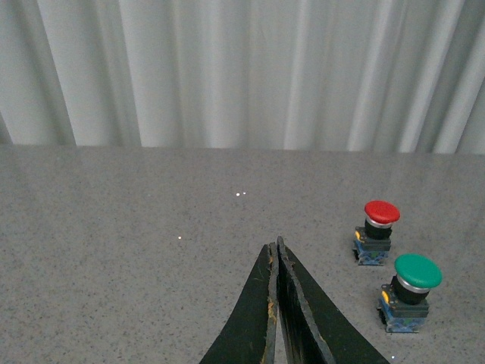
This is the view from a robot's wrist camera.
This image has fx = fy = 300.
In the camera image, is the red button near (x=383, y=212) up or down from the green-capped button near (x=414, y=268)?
up

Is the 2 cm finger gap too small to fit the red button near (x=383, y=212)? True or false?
true

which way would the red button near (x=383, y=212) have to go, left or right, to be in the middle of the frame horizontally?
left

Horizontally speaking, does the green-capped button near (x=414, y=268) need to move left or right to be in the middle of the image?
left

